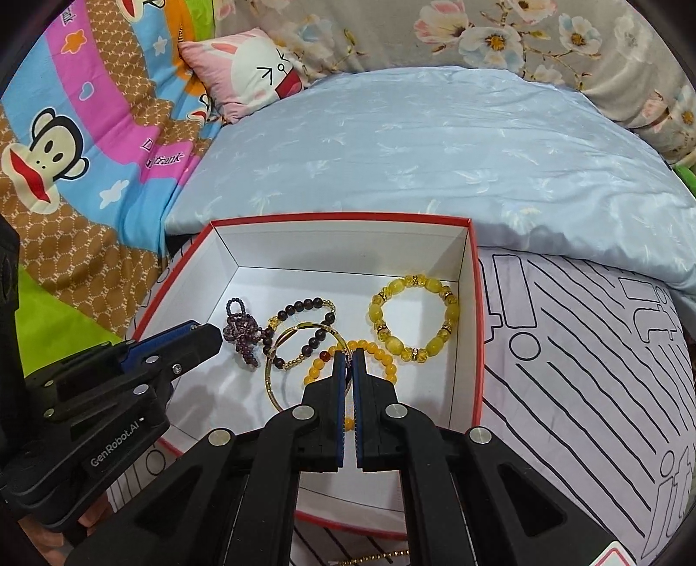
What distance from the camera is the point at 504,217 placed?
20.1 cm

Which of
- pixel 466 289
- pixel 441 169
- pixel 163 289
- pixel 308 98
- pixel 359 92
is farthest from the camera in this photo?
pixel 308 98

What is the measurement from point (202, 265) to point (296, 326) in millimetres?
109

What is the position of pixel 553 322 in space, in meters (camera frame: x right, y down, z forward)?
(0.163, 0.023, 0.169)

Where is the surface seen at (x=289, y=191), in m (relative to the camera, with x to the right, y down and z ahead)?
(-0.066, -0.113, 0.280)

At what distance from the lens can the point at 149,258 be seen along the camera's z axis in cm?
31.4

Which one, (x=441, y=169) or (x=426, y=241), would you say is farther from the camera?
(x=441, y=169)

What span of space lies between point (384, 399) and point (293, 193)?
247 mm

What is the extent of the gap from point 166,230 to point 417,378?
37.8 cm

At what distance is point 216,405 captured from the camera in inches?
7.15

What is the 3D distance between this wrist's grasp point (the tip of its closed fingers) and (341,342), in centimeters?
6.7

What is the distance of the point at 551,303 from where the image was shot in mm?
179

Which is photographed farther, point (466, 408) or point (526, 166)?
point (526, 166)

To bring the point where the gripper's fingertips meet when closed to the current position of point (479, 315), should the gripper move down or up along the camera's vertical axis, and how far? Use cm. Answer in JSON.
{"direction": "up", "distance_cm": 2.6}

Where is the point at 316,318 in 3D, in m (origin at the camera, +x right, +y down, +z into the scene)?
(-0.026, 0.021, 0.215)

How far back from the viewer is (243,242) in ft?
0.792

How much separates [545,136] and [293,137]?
43.6 cm

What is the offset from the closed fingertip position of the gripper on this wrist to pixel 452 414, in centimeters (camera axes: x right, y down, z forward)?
(6.2, 3.8, 1.5)

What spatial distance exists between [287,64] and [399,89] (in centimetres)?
42.6

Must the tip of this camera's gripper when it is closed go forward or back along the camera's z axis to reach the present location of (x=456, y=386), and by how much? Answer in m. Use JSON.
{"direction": "forward", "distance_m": 0.021}

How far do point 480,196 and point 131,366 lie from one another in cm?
29.1

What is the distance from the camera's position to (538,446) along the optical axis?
12.1cm

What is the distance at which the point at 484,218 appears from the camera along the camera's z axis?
207mm

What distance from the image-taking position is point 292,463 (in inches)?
2.28

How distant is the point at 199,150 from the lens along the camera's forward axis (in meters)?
0.453

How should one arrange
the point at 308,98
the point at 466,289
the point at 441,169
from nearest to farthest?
1. the point at 466,289
2. the point at 441,169
3. the point at 308,98

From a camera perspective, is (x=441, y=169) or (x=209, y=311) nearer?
(x=209, y=311)
